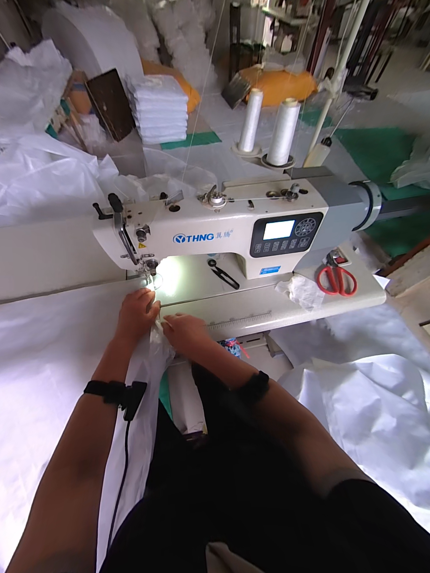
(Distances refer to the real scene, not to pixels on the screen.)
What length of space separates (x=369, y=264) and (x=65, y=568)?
2.04 metres

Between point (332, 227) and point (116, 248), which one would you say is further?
point (332, 227)

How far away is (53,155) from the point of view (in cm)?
105.0

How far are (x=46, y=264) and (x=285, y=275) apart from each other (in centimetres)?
82.9

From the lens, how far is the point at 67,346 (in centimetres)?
46.5

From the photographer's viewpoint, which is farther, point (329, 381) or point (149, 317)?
point (329, 381)

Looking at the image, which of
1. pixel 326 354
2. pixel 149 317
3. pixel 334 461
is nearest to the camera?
pixel 334 461

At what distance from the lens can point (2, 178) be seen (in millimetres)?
1071

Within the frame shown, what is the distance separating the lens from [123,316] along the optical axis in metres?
0.46

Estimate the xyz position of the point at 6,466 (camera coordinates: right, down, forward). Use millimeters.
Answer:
(-471, 407, 448)

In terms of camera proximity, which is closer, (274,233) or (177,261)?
(274,233)

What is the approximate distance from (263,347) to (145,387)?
91.3cm

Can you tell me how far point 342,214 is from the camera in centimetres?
46.3

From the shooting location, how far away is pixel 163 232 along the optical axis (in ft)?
1.24

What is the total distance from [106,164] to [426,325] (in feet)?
8.10

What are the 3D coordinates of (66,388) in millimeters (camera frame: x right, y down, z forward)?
(-342, 236, 457)

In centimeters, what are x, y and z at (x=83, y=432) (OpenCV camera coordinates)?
(-21.4, 23.8, 32.2)

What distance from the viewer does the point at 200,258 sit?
600mm

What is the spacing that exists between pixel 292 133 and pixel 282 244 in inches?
18.05

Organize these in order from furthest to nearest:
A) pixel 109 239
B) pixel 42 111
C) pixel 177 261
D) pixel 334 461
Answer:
pixel 42 111, pixel 177 261, pixel 109 239, pixel 334 461

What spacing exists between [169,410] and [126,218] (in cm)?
105.3

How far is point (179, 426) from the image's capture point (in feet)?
3.34

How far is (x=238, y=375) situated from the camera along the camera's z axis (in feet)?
1.26
